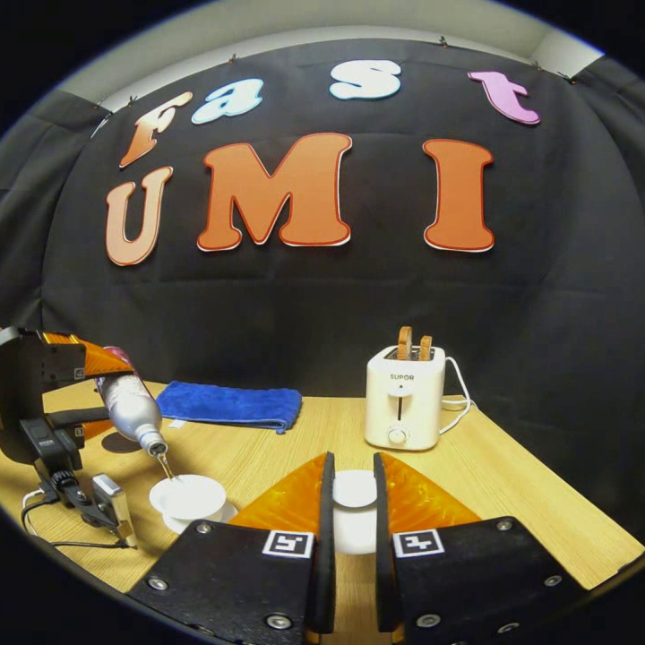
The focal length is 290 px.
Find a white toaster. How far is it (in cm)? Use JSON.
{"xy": [405, 382], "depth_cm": 41.0}
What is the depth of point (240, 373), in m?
0.683
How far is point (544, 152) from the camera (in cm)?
46.1
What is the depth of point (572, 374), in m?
0.501
